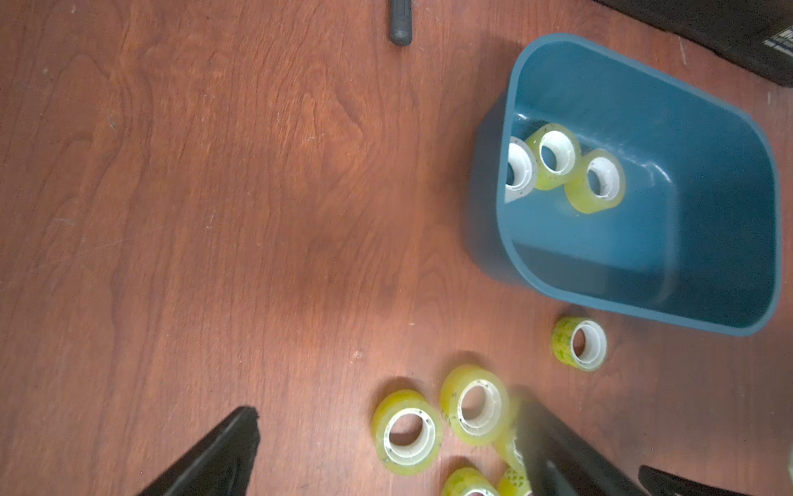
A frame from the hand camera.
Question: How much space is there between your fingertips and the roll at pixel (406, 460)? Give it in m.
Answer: About 0.125 m

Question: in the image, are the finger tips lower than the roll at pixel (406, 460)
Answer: No

